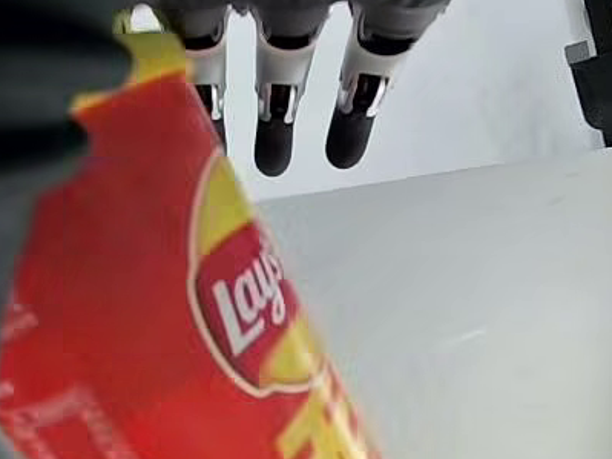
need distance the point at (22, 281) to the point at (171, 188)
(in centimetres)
My estimate is 3.0 cm.

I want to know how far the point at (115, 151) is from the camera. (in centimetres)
The camera is 7.9 cm from the point at (115, 151).

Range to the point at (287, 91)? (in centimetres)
Approximately 16.2 cm.

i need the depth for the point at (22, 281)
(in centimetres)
7.5 cm from the camera.

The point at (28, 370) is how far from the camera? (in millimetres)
The depth is 78 mm.

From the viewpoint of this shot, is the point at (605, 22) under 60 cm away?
no

